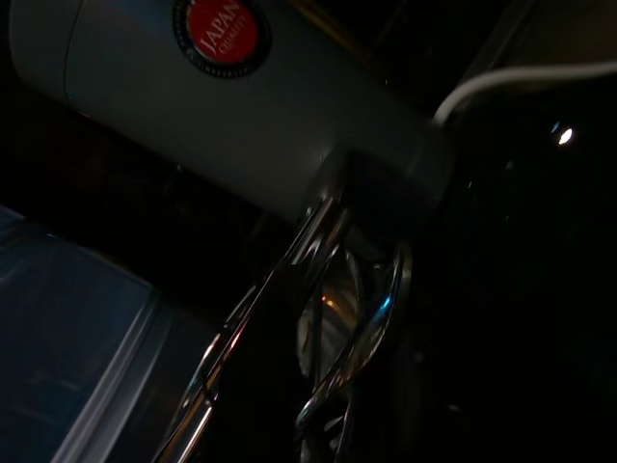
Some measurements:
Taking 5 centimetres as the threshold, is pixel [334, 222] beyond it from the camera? Yes.
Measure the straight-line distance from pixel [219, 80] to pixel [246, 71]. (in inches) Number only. 0.5
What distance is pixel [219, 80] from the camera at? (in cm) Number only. 16.5
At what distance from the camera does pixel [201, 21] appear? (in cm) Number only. 15.9
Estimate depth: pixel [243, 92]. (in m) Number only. 0.169
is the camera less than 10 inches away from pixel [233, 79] Yes.
